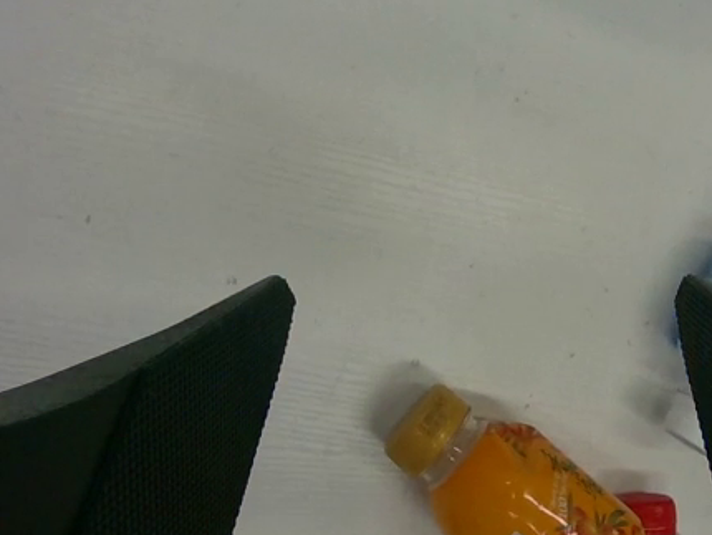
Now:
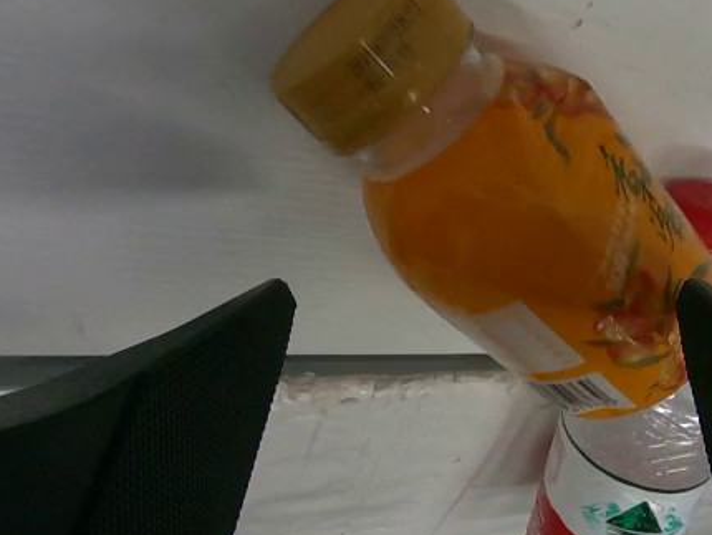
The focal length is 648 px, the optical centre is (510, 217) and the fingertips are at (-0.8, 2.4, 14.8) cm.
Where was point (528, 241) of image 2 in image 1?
[512, 498]
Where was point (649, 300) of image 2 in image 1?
[587, 525]
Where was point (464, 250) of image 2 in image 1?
[481, 510]
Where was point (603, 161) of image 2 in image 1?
[543, 456]
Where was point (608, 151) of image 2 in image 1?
[546, 452]
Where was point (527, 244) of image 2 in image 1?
[512, 499]
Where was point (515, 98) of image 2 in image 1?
[494, 432]
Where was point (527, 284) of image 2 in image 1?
[516, 522]
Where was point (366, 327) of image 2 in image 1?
out of view
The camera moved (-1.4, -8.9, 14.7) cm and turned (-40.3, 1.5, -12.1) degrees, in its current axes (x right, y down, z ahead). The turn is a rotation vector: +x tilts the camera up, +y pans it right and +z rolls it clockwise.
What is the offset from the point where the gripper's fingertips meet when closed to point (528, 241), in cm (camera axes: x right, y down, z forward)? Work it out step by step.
In image 1: (512, 498)
Lens distortion: small
Corrected for the turn = (512, 498) rotated by (40.3, -1.5, 12.1) degrees = (487, 17)
Parallax in y = 17 - 241 = -224 px
Pixels from centre = 17 - 217 = -200 px
Depth = (focal length · move down - pixels from centre · move ahead) / parallax = (648 · (-8.9) - (-200) · 14.7) / (-224) = (-5767.2 - (-2940)) / (-224) = -2827.2 / (-224) = 12.6 cm
Right of the camera = (x - centre x) · depth / focal length = (528 - 510) · 12.6 / 648 = 0.3 cm
Down from the camera = (y - centre y) · depth / focal length = (241 - 217) · 12.6 / 648 = 0.5 cm
Offset = (right, down, depth) - fingertips = (0.3, 0.5, 12.6) - (-0.8, 2.4, 14.8) = (1.1, -1.9, -2.2) cm
Between the fingers? no
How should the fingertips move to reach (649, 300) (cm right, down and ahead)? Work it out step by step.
In image 1: (587, 525)
Lens distortion: small
Corrected for the turn = (587, 525) rotated by (40.3, -1.5, 12.1) degrees = (551, 55)
Parallax in y = 55 - 300 = -245 px
Pixels from centre = 55 - 217 = -162 px
Depth = (focal length · move down - pixels from centre · move ahead) / parallax = (648 · (-8.9) - (-162) · 14.7) / (-245) = (-5767.2 - (-2381.4)) / (-245) = -3385.8 / (-245) = 13.8 cm
Right of the camera = (x - centre x) · depth / focal length = (649 - 510) · 13.8 / 648 = 3.0 cm
Down from the camera = (y - centre y) · depth / focal length = (300 - 217) · 13.8 / 648 = 1.8 cm
Offset = (right, down, depth) - fingertips = (3.0, 1.8, 13.8) - (-0.8, 2.4, 14.8) = (3.8, -0.6, -1.0) cm
Between the fingers? maybe
